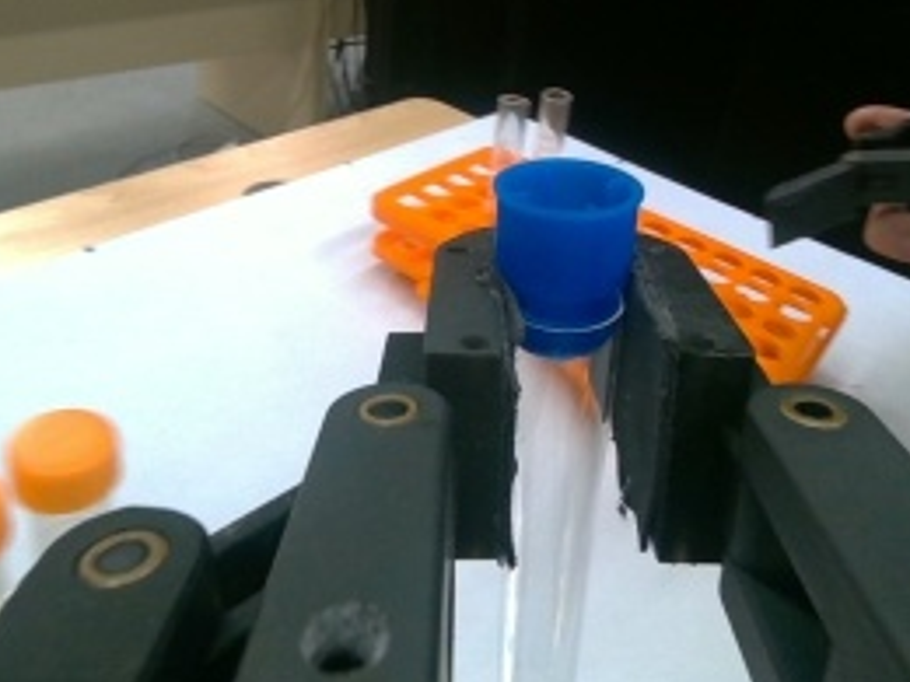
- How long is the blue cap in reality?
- 0.027 metres
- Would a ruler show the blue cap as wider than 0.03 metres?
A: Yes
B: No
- B
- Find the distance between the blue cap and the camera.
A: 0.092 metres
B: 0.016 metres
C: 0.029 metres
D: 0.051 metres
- A
